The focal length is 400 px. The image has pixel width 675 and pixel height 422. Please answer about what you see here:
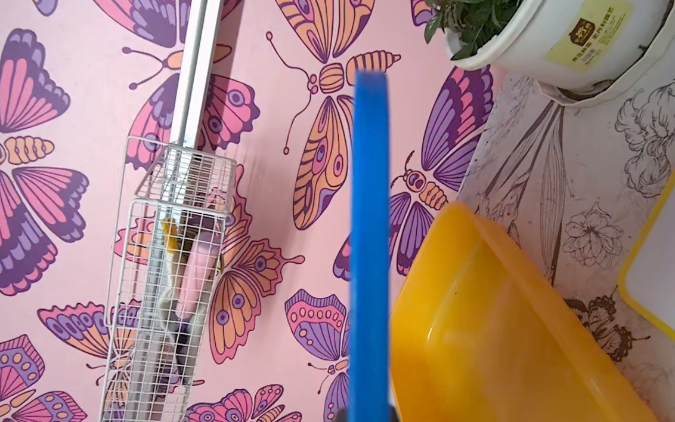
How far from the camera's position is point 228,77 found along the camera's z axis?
20.37 inches

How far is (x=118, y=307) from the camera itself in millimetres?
612

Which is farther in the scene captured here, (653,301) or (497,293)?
(497,293)

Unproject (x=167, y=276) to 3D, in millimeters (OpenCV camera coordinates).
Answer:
(-169, 61, 419)

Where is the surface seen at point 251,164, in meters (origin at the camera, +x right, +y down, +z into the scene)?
(-0.116, -0.061, 0.564)

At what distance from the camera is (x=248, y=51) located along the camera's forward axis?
508 mm

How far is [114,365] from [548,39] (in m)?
0.711

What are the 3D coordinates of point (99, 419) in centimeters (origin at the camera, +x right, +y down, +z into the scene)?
(-38.4, 31.6, 68.9)

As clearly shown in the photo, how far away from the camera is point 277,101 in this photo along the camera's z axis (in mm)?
537

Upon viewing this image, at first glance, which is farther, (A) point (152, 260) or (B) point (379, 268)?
(A) point (152, 260)

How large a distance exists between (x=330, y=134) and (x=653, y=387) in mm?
430

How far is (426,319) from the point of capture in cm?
55.6

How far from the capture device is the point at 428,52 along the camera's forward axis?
1.754 ft

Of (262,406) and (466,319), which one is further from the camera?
(262,406)

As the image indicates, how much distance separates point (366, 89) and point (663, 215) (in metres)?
0.347

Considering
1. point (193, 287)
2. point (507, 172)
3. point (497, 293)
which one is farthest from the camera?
point (507, 172)

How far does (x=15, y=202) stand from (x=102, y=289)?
0.493 ft

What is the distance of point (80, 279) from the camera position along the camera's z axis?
0.595 m

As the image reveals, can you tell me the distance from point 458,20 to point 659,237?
243 millimetres

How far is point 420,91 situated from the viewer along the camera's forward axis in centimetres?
55.4

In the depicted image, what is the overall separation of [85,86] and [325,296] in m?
0.423

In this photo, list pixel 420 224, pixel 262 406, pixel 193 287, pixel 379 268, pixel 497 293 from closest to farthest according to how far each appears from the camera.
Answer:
pixel 379 268, pixel 193 287, pixel 497 293, pixel 420 224, pixel 262 406

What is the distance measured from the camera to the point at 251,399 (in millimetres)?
726
